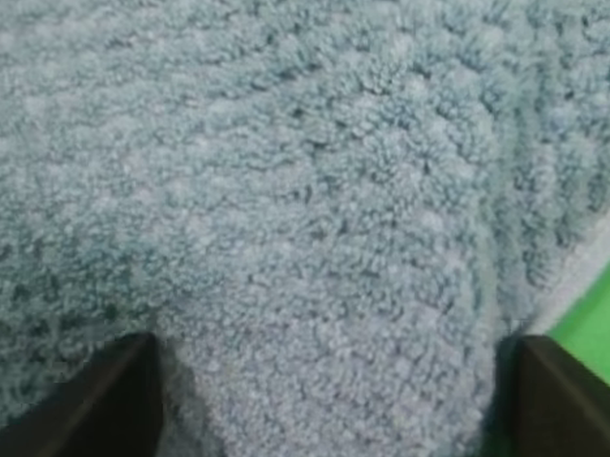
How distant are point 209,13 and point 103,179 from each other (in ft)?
0.124

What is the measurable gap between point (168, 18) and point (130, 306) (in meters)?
0.056

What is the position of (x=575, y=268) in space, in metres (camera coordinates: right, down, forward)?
(0.048, 0.007, 0.114)

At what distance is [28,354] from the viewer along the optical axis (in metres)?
0.130

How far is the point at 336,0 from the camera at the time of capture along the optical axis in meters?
0.118

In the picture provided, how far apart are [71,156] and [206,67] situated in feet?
0.104

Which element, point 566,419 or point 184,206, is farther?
point 184,206

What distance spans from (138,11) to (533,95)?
7.6 centimetres

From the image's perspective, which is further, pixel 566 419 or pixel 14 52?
pixel 14 52

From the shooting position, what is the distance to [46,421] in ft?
0.297

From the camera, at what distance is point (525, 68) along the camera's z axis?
114mm

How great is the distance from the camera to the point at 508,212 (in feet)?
0.375

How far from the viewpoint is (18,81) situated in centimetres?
12.8

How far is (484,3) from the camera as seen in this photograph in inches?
4.55

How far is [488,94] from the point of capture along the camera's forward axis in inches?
4.50

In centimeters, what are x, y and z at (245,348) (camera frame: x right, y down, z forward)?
(-1.1, 2.2, 12.3)

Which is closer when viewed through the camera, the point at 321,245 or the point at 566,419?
the point at 566,419

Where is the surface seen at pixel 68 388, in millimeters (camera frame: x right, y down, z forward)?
(-35, 24, 99)

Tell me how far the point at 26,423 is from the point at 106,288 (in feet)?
0.129

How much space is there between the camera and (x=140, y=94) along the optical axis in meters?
0.125
